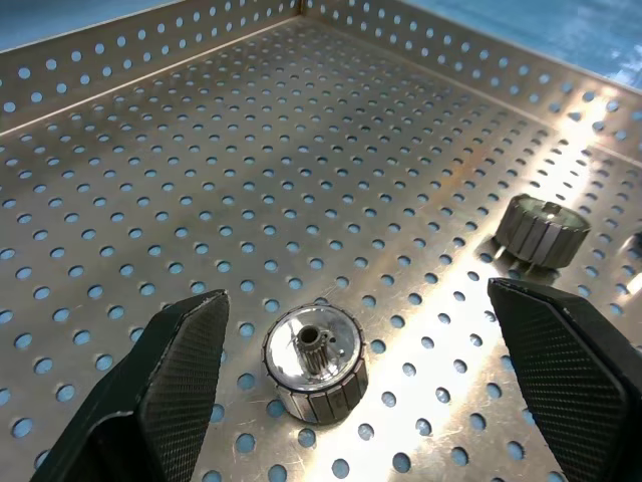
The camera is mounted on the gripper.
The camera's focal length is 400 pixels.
If I'm looking through this camera, how far away is the point at [577, 77]? 27.7 cm
How far is it from the point at [145, 352] over to the point at [577, 77]? 32.5 cm
which is deeper the point at [116, 127] or the point at [339, 89] the point at [339, 89]
Depth estimate for the point at [237, 316], please. 18.0 cm
